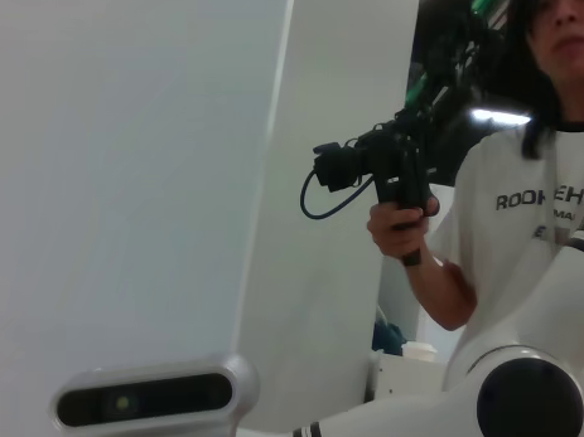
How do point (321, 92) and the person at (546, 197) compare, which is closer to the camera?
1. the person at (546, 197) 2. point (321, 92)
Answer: 1.
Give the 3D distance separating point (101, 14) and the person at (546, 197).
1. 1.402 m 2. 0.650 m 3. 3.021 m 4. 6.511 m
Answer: 2.
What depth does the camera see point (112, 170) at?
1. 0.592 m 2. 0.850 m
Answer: 2.
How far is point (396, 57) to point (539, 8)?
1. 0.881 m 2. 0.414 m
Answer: 1.
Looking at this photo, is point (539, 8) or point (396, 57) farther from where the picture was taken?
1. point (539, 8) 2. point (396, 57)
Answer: 2.
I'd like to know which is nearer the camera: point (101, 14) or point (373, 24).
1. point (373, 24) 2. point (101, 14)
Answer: 2.
